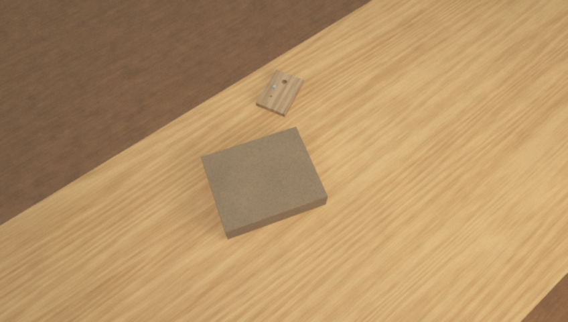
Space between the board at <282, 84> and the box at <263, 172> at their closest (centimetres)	4.5
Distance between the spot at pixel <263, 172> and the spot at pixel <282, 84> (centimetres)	19.5
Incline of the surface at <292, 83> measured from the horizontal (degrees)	0
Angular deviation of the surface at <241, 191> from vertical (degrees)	90
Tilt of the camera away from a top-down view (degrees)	27
